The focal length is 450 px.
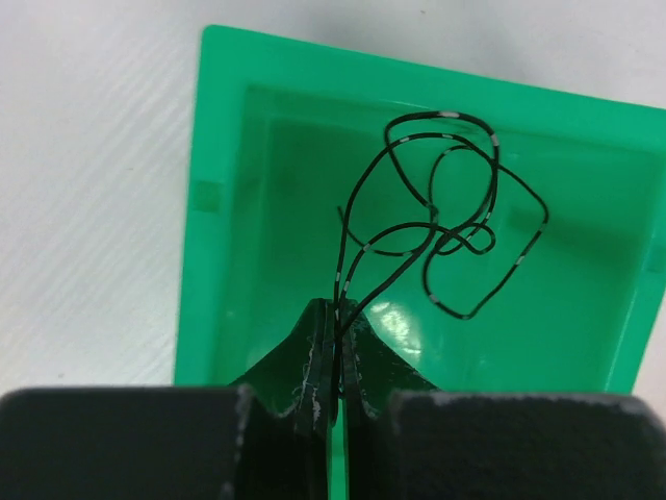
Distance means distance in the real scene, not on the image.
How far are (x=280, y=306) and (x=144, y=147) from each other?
7.7 cm

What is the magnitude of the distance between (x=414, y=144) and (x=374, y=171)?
0.70 inches

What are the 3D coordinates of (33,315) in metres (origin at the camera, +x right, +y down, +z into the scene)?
(-0.115, 0.025, 0.174)

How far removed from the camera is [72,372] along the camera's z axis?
180mm

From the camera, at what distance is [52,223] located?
0.17 m

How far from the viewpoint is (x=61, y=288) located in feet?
0.57

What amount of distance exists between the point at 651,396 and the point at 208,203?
0.23m

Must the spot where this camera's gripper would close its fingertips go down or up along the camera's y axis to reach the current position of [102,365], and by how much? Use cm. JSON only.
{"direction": "down", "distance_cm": 2.6}

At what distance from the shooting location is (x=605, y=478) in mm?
29

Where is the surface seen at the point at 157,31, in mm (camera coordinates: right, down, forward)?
(-60, -75, 157)

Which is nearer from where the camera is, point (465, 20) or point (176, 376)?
point (176, 376)

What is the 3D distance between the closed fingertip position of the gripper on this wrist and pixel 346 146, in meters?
0.06

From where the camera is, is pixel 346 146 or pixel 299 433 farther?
pixel 346 146

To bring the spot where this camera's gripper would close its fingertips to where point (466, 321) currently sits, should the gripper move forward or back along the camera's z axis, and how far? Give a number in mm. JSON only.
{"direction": "forward", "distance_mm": 36}

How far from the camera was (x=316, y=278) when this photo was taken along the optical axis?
17.6cm

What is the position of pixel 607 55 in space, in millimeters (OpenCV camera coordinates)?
(107, -76, 173)

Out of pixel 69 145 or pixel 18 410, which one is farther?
pixel 69 145

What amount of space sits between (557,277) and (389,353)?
0.261 ft

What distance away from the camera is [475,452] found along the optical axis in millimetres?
30

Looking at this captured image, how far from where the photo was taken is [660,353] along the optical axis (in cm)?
20.6

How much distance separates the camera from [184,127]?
0.540 ft

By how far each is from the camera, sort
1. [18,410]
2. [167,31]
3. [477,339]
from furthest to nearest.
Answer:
[477,339] → [167,31] → [18,410]

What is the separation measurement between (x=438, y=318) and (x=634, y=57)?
129 millimetres

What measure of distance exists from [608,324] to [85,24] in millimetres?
188

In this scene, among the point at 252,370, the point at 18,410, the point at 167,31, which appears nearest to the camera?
the point at 18,410

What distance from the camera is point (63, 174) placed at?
16.4cm

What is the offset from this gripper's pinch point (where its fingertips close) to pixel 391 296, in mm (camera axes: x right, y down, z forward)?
(22, -2, 32)
